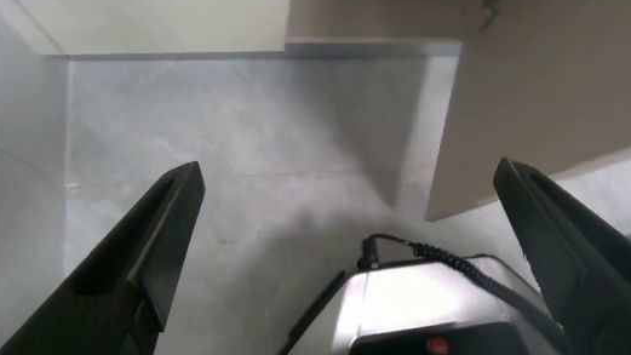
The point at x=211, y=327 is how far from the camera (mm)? 734 mm
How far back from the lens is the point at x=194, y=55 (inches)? 31.7 in
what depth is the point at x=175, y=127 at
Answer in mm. 799 mm
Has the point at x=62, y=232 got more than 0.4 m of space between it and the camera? yes
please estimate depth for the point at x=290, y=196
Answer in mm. 809 mm
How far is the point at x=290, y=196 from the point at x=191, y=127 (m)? 0.240 m
